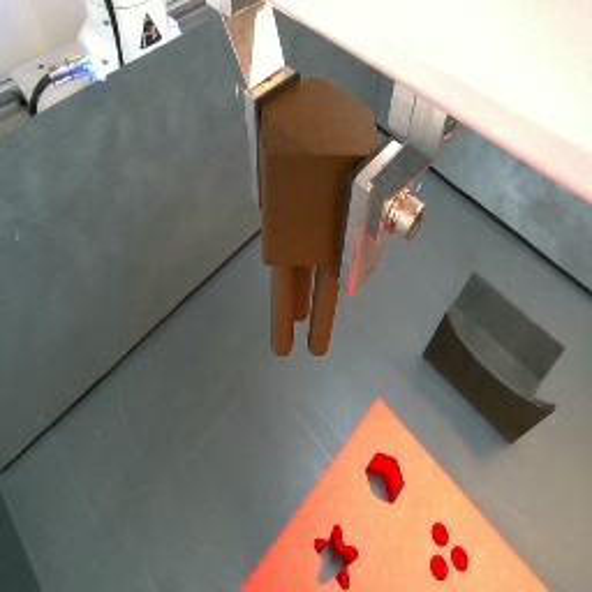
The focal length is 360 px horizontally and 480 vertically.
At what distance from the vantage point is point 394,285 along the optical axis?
0.487 metres

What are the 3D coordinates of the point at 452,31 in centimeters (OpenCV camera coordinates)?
(3.0, -3.7, 6.7)

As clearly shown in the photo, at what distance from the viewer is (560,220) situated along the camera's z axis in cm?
49.4

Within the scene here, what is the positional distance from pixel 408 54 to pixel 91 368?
42.0 cm

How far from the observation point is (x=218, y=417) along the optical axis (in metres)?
0.399

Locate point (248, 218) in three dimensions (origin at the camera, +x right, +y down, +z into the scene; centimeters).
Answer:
(-5.6, -8.2, 49.8)

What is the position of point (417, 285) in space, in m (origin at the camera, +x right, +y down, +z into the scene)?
(0.173, -0.013, 0.489)

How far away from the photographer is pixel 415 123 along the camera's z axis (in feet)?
0.321

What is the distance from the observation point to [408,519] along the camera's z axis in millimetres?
315

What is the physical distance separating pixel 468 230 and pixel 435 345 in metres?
0.196

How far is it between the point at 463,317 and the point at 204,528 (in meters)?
0.361

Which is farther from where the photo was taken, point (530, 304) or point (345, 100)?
point (530, 304)

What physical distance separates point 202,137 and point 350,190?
0.385 m

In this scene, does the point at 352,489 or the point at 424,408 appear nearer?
the point at 352,489

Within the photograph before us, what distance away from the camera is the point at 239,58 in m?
0.126

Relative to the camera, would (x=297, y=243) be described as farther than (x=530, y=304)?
No

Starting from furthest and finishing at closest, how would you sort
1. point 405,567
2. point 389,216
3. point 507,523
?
point 507,523, point 405,567, point 389,216

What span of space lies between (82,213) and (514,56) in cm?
41.9

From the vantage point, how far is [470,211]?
556 millimetres

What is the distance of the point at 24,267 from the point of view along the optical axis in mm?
361

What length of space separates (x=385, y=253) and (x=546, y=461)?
0.262 m

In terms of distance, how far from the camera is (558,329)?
1.534 feet

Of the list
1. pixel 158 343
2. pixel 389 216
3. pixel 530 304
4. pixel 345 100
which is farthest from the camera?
pixel 530 304
